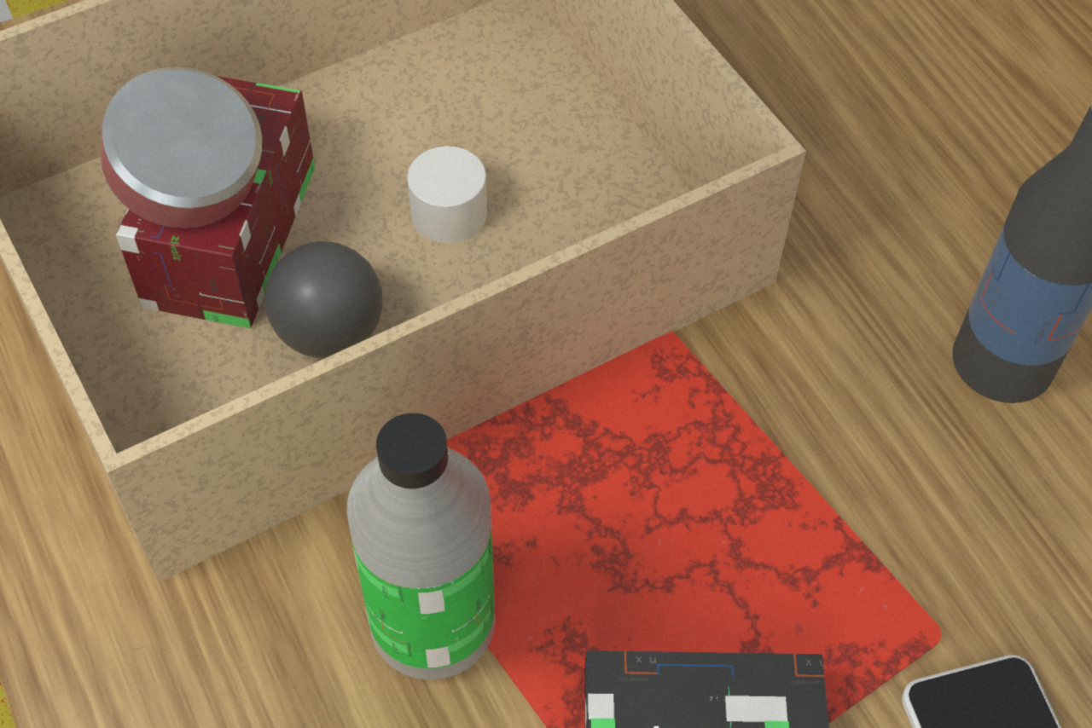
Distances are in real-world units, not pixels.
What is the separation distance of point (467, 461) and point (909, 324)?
33.7cm

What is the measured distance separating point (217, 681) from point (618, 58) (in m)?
0.46

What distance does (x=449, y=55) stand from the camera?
102.6cm

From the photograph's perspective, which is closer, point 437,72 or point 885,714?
point 885,714

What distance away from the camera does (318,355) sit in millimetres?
865

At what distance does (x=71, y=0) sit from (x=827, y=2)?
521 mm

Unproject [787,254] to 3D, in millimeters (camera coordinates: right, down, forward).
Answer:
(148, -67, 942)

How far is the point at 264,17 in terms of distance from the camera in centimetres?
95.7

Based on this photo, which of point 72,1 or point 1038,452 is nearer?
point 1038,452

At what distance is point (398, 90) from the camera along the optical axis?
1.01 metres

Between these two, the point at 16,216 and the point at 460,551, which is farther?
the point at 16,216

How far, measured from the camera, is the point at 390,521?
2.189 feet

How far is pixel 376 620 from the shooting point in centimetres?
74.8

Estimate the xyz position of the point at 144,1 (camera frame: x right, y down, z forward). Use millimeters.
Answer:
(-235, -213, 899)

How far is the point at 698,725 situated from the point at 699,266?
26.0cm

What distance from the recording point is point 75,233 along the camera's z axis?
3.082 ft

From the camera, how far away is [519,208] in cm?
95.5
